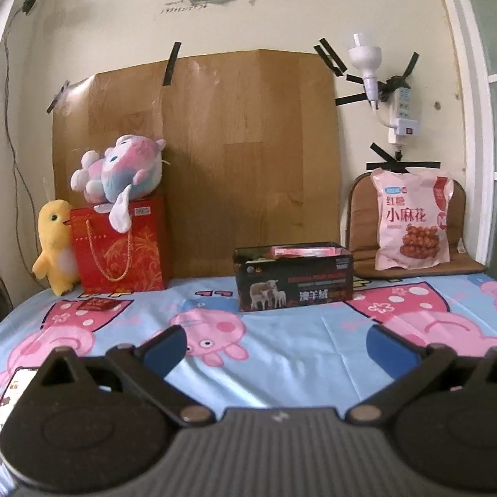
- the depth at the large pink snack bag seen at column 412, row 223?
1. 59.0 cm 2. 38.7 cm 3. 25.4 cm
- 1
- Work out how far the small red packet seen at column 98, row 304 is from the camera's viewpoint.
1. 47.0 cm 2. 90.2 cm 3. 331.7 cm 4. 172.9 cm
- 1
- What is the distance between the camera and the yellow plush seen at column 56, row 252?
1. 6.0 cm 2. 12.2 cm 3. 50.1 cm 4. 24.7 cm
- 3
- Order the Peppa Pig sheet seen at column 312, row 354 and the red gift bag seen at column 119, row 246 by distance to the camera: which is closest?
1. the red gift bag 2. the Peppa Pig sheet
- 2
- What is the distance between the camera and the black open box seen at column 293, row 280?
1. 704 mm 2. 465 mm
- 2
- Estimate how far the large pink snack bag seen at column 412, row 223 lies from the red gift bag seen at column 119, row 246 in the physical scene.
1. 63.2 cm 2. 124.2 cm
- 1
